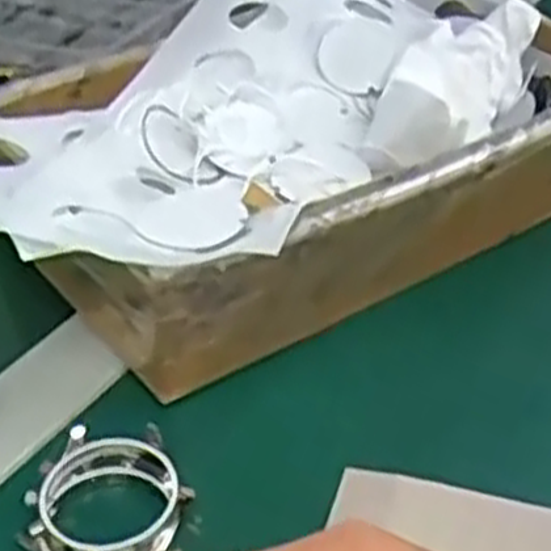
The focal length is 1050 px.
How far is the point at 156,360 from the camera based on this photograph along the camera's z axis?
0.385m

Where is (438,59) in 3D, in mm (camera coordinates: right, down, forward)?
(73, -97, 469)

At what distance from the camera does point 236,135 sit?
0.447 meters

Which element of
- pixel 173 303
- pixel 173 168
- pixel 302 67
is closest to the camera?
pixel 173 303

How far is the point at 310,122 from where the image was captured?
47.0 centimetres

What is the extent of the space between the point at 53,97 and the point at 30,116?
27mm

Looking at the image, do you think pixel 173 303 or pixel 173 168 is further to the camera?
pixel 173 168

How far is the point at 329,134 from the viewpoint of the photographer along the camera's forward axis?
0.468 metres

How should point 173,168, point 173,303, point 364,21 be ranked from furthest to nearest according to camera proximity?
point 364,21, point 173,168, point 173,303

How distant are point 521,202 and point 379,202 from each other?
0.094 m

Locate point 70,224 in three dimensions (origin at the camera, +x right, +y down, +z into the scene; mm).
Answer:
(-74, -18, 378)

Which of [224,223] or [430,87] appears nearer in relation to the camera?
[224,223]

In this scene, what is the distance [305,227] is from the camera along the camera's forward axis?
0.385 metres

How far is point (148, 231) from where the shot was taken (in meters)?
0.381

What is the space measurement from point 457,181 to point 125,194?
13.0 cm

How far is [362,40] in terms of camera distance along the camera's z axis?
1.734 ft

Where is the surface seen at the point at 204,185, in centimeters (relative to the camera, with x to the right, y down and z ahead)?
(-2.9, -3.7, 42.8)

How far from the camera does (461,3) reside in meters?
0.565

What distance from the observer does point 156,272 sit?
0.359m

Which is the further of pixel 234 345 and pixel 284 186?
pixel 284 186

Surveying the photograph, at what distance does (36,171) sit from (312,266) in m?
0.118

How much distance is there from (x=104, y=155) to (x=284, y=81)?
0.099 m

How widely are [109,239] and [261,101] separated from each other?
124 millimetres
